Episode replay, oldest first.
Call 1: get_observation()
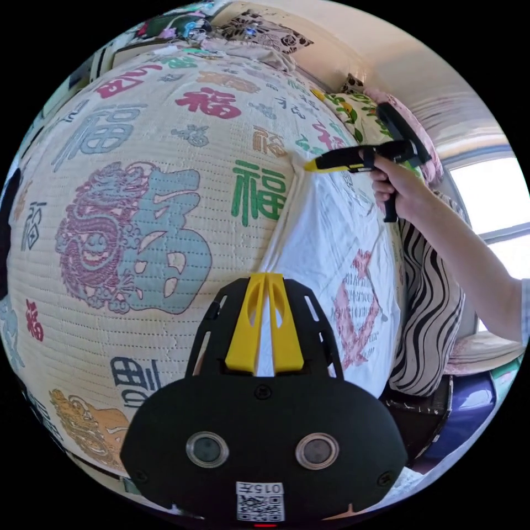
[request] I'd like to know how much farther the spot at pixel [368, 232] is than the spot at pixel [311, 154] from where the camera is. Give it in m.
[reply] 0.082m.
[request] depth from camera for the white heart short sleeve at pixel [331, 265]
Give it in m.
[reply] 0.233m.
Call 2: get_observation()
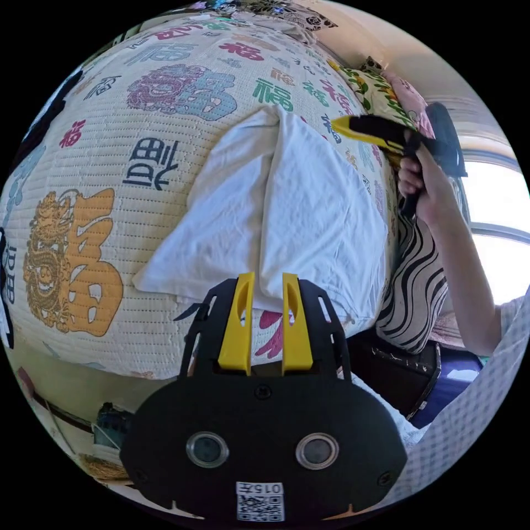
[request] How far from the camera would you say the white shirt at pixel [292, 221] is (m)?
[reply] 0.206m.
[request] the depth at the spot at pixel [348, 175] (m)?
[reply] 0.287m.
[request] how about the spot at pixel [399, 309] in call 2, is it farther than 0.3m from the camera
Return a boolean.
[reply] True
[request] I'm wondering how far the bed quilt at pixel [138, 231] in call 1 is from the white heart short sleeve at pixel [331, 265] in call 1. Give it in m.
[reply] 0.255m.
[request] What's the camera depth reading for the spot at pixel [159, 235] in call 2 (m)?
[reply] 0.133m.
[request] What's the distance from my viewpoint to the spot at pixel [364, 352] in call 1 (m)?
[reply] 0.267m.
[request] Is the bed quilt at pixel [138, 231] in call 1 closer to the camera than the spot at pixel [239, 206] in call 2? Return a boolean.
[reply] True
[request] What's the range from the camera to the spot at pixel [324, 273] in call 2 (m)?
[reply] 0.260m.
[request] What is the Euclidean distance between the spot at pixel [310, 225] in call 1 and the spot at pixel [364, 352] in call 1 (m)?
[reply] 0.290m.
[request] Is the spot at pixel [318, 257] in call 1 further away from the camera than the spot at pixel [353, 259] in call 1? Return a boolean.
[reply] False
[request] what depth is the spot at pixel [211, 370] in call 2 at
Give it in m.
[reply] 0.056m.
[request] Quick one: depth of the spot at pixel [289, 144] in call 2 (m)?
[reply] 0.180m.
